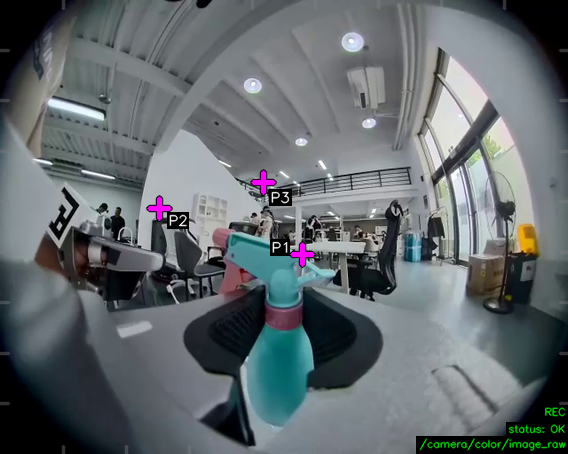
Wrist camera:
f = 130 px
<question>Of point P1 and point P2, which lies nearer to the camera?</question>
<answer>point P1</answer>
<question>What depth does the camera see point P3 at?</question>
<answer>8.27 metres</answer>
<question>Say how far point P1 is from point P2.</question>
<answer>3.16 metres</answer>
